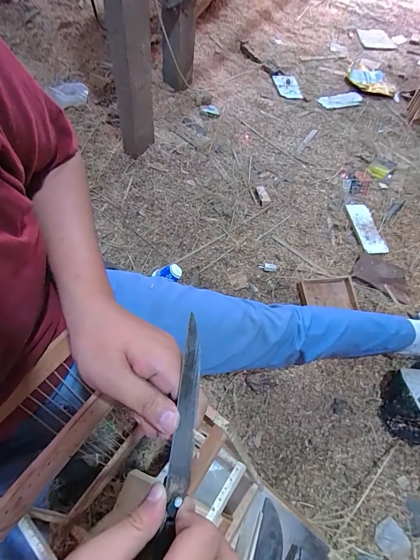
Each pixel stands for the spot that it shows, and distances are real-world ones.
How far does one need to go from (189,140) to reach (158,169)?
0.21 meters

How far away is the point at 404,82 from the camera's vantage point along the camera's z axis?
69.69 inches

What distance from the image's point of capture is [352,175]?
125.6 cm

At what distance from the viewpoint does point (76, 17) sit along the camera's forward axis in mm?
1331

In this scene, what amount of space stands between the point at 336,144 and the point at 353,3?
60.18 inches

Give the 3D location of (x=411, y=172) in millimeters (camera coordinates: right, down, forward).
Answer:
(843, -448, 1282)

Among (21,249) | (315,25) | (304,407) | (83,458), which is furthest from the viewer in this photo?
(315,25)

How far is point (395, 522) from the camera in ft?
2.17

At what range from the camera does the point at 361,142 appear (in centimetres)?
139.3

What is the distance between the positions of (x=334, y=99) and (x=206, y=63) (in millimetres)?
641

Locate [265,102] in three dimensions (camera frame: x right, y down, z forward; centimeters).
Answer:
(25.7, -81.8, 141.4)

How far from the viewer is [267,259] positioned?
100.4 cm

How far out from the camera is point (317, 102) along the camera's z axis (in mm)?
1486

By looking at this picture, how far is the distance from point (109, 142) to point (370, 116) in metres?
1.27

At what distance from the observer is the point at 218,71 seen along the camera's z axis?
1459 mm

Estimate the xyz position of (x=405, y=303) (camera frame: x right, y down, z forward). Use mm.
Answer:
(593, 72, 933)

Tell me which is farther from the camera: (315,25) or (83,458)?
(315,25)

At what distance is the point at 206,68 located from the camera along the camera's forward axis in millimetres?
1388

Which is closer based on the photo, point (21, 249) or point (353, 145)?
point (21, 249)

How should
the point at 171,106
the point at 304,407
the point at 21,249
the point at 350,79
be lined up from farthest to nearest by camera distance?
the point at 350,79
the point at 171,106
the point at 304,407
the point at 21,249

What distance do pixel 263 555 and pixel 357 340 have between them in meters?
0.46

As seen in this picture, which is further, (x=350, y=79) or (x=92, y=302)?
(x=350, y=79)

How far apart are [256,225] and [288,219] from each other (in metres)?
0.13
